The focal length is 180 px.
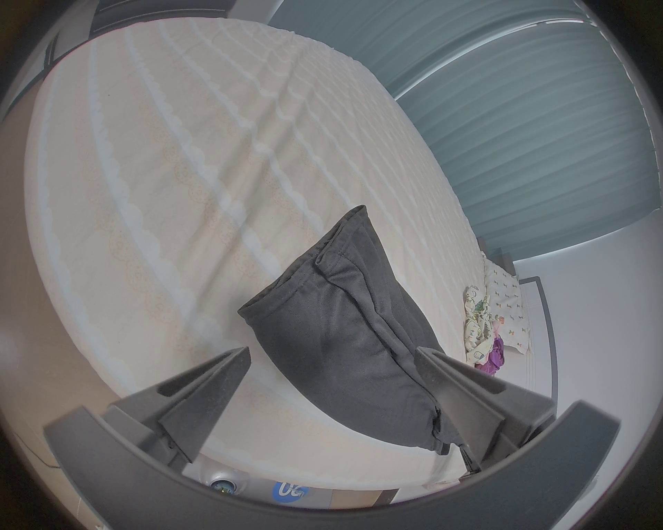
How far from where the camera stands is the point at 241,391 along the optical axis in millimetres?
115

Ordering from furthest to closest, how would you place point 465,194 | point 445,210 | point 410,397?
point 465,194 → point 445,210 → point 410,397

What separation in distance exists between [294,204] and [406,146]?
594 mm

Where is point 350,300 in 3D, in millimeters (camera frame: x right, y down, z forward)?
(21, 37, 191)

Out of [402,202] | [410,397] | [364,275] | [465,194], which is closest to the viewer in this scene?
[364,275]

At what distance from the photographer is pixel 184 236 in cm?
11.7

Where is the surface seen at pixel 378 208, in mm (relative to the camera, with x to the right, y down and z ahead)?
(82, -99, 299)

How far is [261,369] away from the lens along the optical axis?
0.129m

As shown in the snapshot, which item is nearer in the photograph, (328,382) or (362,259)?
(328,382)

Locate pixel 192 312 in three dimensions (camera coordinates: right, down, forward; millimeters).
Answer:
(-102, 35, 110)

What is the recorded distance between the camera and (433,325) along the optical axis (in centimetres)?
33.8

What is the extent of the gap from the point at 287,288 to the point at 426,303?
0.988ft

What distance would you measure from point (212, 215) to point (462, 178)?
1700 millimetres

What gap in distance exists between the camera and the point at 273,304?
0.136m

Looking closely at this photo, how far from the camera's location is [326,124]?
0.890ft

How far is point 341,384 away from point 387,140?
1.895 feet

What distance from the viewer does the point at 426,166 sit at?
2.147 feet

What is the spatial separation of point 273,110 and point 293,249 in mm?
211

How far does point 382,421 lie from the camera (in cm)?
18.6

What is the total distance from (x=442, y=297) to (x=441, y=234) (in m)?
0.224

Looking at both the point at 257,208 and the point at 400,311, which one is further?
the point at 400,311

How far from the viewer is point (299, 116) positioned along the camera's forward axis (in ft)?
0.757

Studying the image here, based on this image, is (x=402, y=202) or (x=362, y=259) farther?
(x=402, y=202)
